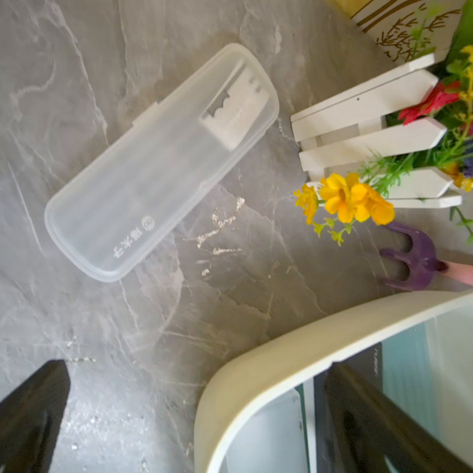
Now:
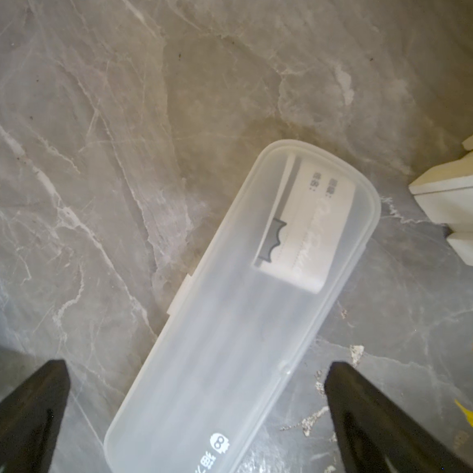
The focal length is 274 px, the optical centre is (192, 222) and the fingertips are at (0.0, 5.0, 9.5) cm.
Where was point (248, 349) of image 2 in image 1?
[177, 176]
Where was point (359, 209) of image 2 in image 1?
[268, 109]
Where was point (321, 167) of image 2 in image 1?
[256, 75]
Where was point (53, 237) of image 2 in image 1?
[33, 23]
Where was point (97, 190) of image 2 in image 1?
[90, 6]
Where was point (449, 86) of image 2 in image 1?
[321, 74]
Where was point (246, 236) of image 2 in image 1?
[200, 97]
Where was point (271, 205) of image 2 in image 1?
[223, 82]
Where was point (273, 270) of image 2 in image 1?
[211, 125]
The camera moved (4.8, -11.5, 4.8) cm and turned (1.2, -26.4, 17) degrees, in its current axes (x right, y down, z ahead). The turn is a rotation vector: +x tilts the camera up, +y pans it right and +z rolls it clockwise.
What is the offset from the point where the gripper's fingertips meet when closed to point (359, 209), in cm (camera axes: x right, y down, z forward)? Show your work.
Match in image 1: (268, 109)
Lens distortion: small
Corrected for the turn = (268, 109) rotated by (-1.2, 26.4, -17) degrees = (382, 46)
Shift in y = 46 - 209 = -163 px
Pixels from centre = 46 - 222 = -176 px
Depth = (focal length × move down - pixels from centre × move ahead) / shift = (274 × (-11.5) - (-176) × 4.8) / (-163) = (-3151 - (-844.8)) / (-163) = -2306.2 / (-163) = 14.1 cm
Right of the camera = (x - centre x) × depth / focal length = (359 - 192) × 14.1 / 274 = 8.6 cm
Down from the camera = (y - centre y) × depth / focal length = (209 - 222) × 14.1 / 274 = -0.7 cm
Offset = (right, down, depth) - fingertips = (8.6, -0.7, 14.1) - (0.0, 5.0, 9.5) = (8.6, -5.7, 4.6) cm
Between the fingers? no
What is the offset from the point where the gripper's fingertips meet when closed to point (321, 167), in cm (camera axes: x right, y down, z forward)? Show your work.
Match in image 1: (256, 75)
Lens distortion: small
Corrected for the turn = (256, 75) rotated by (-1.2, 26.4, -17) degrees = (352, 18)
Shift in y = 18 - 167 = -149 px
Pixels from centre = 18 - 222 = -204 px
Depth = (focal length × move down - pixels from centre × move ahead) / shift = (274 × (-11.5) - (-204) × 4.8) / (-149) = (-3151 - (-979.2)) / (-149) = -2171.8 / (-149) = 14.6 cm
Right of the camera ≈ 6.9 cm
Down from the camera ≈ -2.7 cm
Offset = (right, down, depth) - fingertips = (6.9, -2.7, 14.6) - (0.0, 5.0, 9.5) = (6.9, -7.7, 5.1) cm
Between the fingers? no
